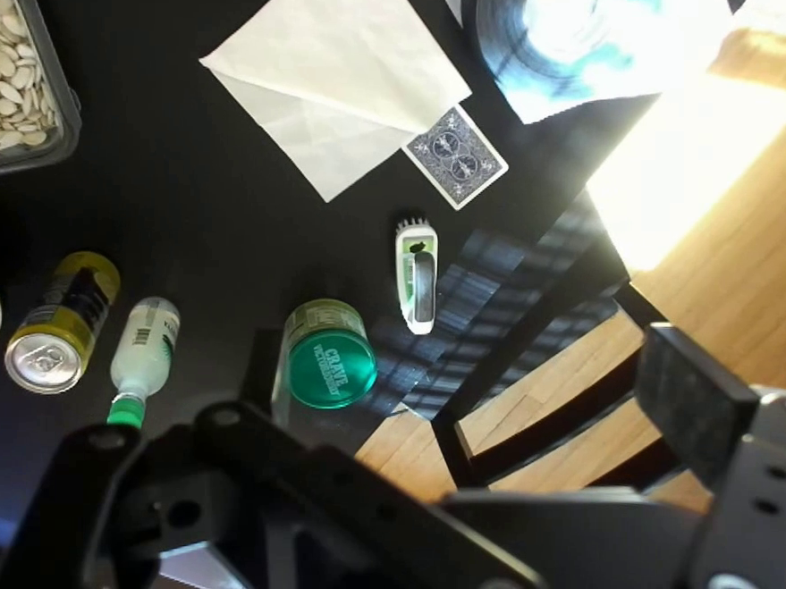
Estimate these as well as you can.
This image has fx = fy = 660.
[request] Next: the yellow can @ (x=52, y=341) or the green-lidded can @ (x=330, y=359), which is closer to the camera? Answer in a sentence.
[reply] Looking at the yellow can @ (x=52, y=341) and the green-lidded can @ (x=330, y=359), the camera sits closer to the yellow can.
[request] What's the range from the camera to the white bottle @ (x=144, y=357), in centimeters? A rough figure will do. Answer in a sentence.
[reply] The white bottle @ (x=144, y=357) lies at roughly 55 centimeters from the camera.
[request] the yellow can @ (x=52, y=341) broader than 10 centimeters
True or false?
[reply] false
